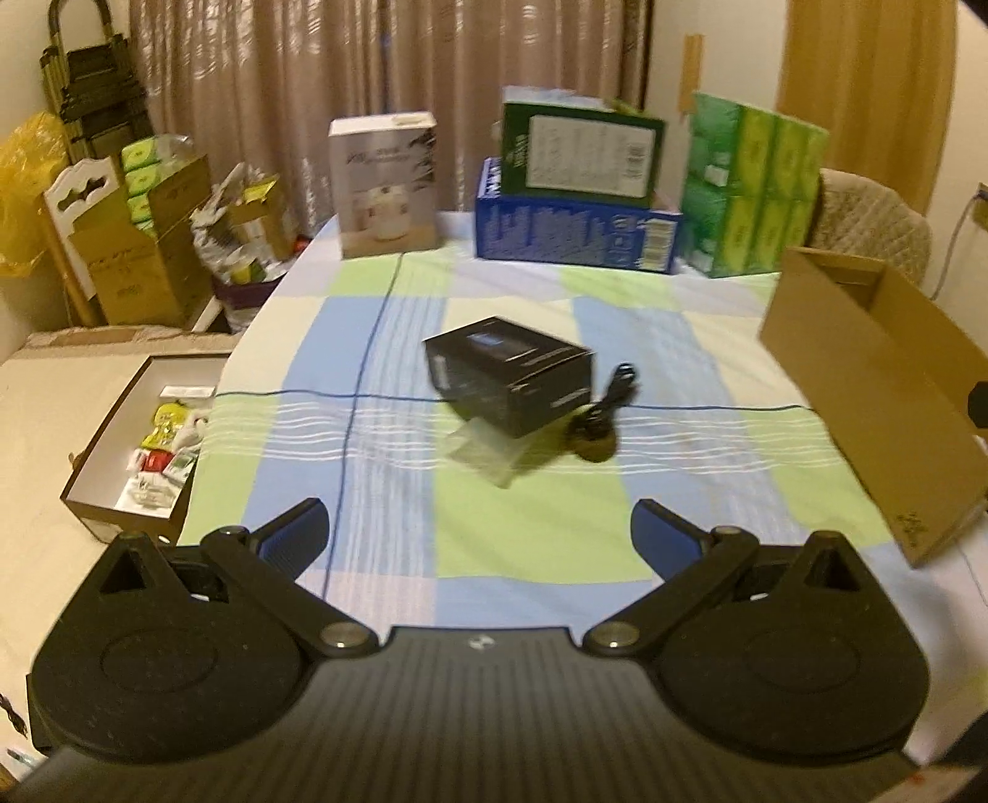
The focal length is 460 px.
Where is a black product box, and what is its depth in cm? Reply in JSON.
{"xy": [502, 372], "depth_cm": 32.2}
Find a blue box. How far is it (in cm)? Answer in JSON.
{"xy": [516, 227], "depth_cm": 57.0}
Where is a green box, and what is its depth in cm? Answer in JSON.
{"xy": [718, 221], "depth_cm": 55.0}
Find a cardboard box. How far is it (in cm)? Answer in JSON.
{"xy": [146, 280], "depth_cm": 89.5}
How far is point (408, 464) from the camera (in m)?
0.351
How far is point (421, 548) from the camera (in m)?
0.294
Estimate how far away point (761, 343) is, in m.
0.485
